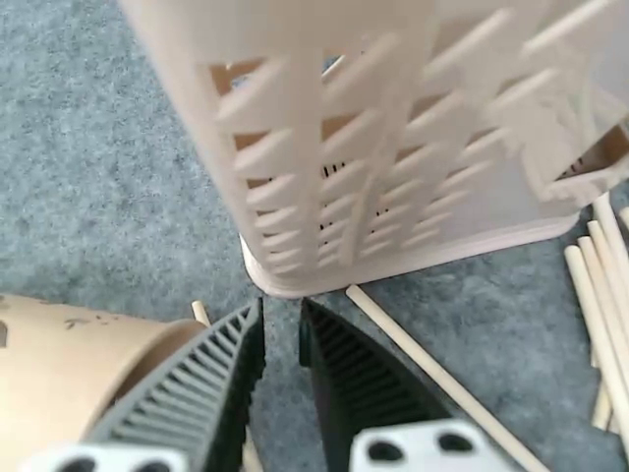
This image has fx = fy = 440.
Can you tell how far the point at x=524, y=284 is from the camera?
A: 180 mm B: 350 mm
A
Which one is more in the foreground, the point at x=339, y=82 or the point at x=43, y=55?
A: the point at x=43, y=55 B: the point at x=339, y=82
B
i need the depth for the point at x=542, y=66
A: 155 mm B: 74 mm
B
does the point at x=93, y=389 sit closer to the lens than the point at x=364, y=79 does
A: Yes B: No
B
